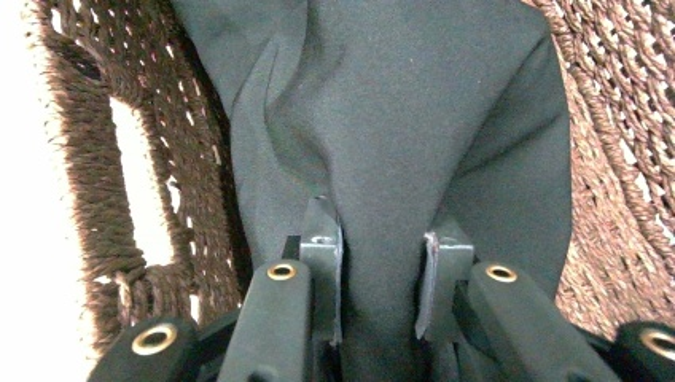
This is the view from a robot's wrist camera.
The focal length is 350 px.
| the surface at <648, 51> depth estimate | 0.17 metres |
| measured depth of the surface at <196, 307> | 0.15 metres |
| viewer distance to the surface at <89, 201> | 0.11 metres |
| measured distance the surface at <658, 80> to the surface at <89, 201> | 0.26 metres |
| nearer the camera, the surface at <449, 223> or the surface at <612, 319> | the surface at <449, 223> |
